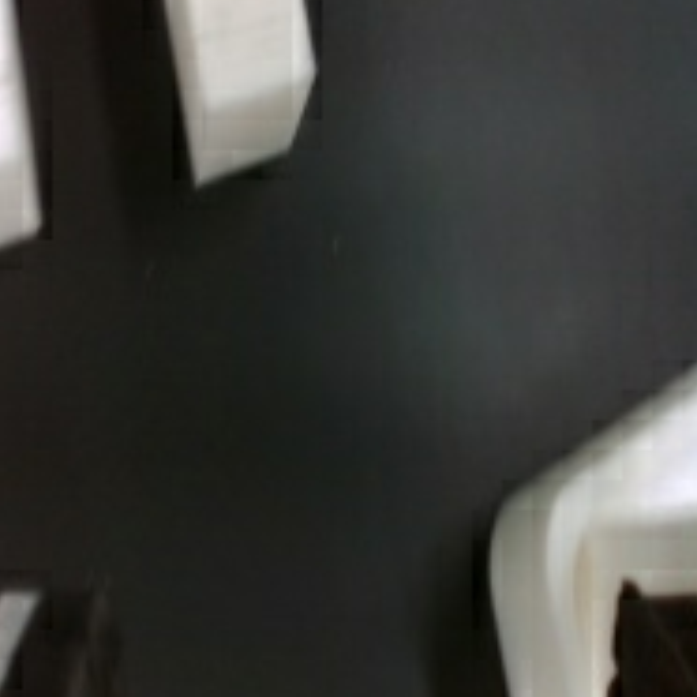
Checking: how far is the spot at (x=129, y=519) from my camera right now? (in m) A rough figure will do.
0.16
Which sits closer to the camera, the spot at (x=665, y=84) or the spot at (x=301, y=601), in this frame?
spot at (x=301, y=601)
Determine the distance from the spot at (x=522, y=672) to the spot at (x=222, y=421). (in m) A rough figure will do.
0.10
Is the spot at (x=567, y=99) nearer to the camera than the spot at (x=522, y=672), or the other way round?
spot at (x=522, y=672)
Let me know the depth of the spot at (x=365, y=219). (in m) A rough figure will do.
0.19
